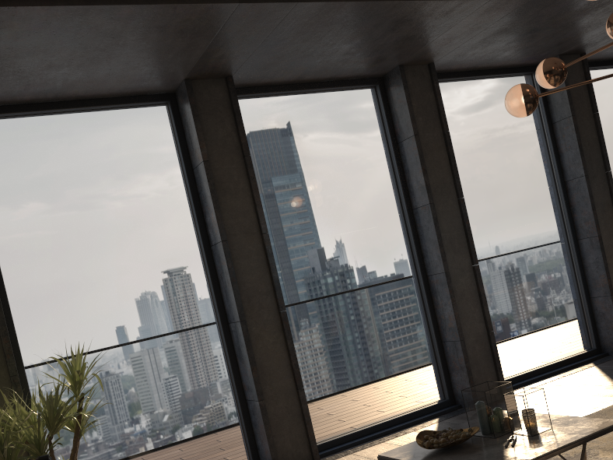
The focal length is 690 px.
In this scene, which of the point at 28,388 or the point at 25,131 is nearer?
the point at 28,388

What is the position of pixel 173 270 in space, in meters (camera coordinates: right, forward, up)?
(-0.99, 5.15, -0.30)

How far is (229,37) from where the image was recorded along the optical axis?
15.0 ft

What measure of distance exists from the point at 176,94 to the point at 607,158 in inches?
170

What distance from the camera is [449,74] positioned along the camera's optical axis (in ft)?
21.6

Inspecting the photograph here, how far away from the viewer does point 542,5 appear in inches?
211

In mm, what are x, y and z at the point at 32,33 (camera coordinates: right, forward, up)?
(-1490, 3885, 1056)

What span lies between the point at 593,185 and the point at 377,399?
3.13 meters

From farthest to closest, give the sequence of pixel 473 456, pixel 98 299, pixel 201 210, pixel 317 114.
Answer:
pixel 317 114
pixel 201 210
pixel 98 299
pixel 473 456

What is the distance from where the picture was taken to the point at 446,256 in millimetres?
5939

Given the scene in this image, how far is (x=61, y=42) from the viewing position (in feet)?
13.4

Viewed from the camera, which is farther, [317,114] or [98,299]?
[317,114]

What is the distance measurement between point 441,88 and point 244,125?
6.73ft

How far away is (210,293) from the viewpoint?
5239mm

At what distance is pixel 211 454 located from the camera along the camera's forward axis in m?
5.01

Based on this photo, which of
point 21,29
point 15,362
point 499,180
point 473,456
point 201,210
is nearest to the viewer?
point 473,456

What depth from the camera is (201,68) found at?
501cm

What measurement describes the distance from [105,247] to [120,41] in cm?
147

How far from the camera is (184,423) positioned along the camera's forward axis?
196 inches

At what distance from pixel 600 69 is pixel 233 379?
17.2ft

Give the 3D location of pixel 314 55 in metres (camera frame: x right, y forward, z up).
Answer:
(0.06, 5.29, 1.29)

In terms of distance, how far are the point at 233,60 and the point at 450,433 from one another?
2.95 meters

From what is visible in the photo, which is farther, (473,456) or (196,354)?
(196,354)
